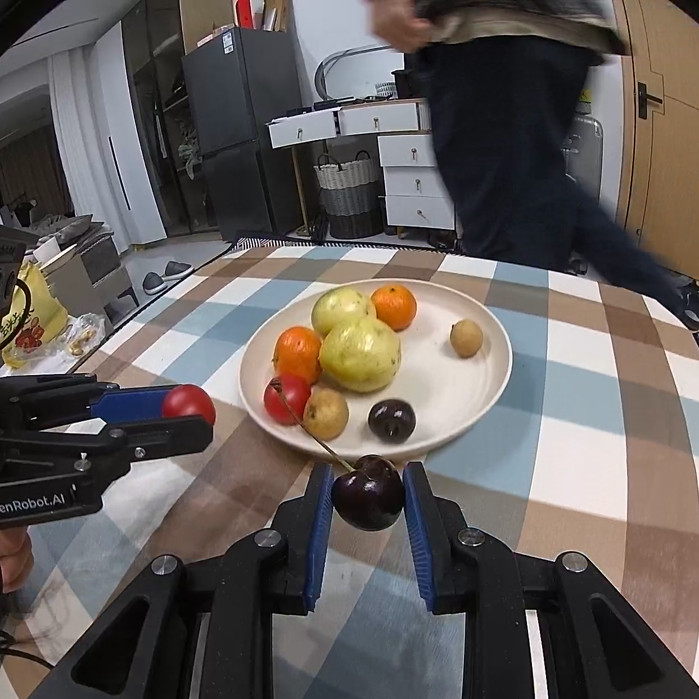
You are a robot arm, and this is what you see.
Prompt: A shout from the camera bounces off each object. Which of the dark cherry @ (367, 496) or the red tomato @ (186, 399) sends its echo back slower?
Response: the red tomato

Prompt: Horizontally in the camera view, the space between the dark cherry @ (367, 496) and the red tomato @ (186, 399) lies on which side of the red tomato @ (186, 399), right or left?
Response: right

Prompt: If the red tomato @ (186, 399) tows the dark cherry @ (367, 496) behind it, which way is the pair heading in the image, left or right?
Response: left

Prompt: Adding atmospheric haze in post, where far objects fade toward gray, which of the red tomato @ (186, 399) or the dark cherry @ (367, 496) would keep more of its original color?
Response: the dark cherry

